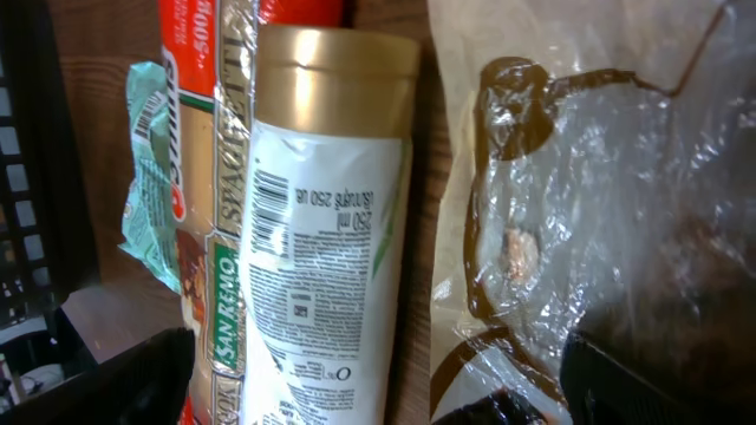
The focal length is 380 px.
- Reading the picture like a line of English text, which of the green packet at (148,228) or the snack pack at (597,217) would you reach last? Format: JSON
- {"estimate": "the snack pack"}
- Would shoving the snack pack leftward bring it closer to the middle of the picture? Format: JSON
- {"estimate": "yes"}
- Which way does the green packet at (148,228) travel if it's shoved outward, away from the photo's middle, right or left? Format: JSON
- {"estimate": "left"}
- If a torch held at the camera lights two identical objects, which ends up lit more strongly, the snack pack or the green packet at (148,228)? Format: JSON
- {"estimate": "the snack pack"}
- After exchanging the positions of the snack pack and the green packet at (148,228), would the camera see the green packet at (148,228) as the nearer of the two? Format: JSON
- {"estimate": "yes"}
